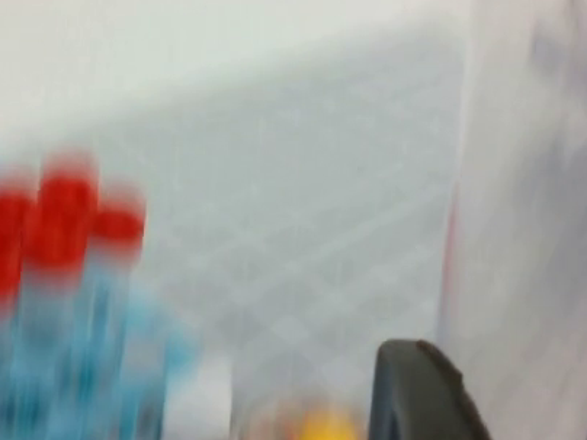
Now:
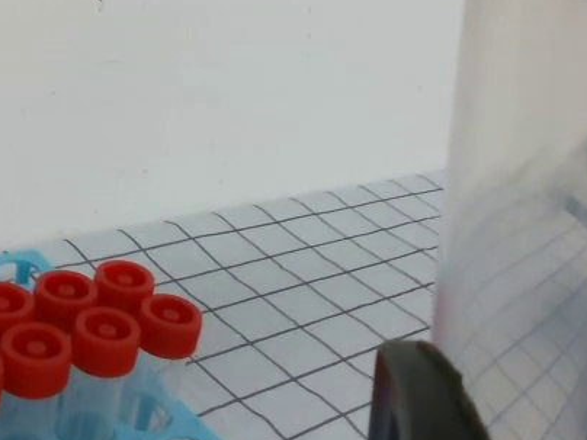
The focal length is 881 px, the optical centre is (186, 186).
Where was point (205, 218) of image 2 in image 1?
[161, 98]
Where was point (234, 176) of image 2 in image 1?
[185, 53]
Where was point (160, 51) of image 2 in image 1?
out of view
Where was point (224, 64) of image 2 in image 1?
out of view
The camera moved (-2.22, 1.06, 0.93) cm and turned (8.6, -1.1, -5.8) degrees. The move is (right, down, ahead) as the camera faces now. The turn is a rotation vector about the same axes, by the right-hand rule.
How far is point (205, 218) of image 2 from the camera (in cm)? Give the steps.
In image 1: (161, 98)
Lens distortion: small
With the camera's turn undone = (161, 98) rotated by (-8.6, 1.1, 5.8) degrees = (180, 229)
Shift in x = 180 - 205 = -25 px
Pixels from centre = 180 - 186 = -6 px
Depth = (focal length · move right - pixels from centre · move ahead) / shift = (881 · (-2.22) - (-6) · 0.93) / (-25) = (-1955.82 - (-5.58)) / (-25) = -1950.24 / (-25) = 78.0 cm
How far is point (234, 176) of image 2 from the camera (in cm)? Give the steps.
In image 1: (185, 53)
Lens distortion: small
With the camera's turn undone = (185, 53) rotated by (-8.6, 1.1, 5.8) degrees = (208, 187)
Shift in x = 208 - 234 = -26 px
Pixels from centre = 208 - 186 = 22 px
Depth = (focal length · move right - pixels from centre · move ahead) / shift = (881 · (-2.22) - 22 · 0.93) / (-26) = (-1955.82 - 20.46) / (-26) = -1976.28 / (-26) = 76.0 cm
